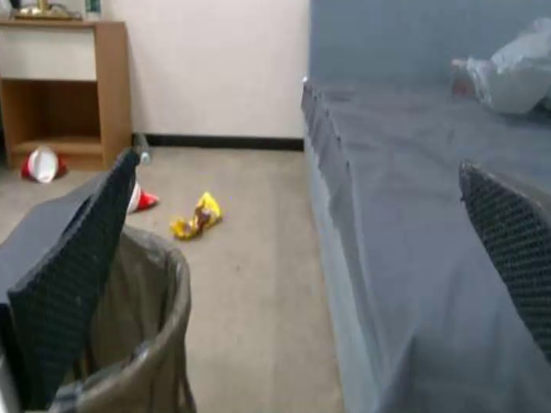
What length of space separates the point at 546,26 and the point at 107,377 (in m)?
1.01

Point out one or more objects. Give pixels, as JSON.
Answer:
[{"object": "can", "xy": [138, 341]}]

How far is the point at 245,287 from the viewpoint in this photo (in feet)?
2.87

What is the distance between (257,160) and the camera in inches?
63.27

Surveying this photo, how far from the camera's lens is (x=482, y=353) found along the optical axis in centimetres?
27.9

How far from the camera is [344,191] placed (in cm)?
52.6

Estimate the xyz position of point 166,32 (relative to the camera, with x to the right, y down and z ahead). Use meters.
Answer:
(-0.456, -0.546, 1.545)

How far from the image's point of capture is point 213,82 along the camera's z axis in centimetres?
161.4

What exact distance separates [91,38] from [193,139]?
54.0 centimetres

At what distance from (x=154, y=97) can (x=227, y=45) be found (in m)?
0.36

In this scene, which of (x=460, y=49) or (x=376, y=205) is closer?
(x=376, y=205)

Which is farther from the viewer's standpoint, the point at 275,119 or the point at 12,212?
the point at 275,119

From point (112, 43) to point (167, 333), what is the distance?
52.61 inches

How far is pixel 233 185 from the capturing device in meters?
1.37

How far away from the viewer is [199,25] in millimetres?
1540

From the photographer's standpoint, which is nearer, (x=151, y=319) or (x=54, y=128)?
(x=151, y=319)

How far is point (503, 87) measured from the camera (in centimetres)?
82.8

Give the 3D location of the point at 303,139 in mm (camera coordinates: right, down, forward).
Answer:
(127, -228, 1716)
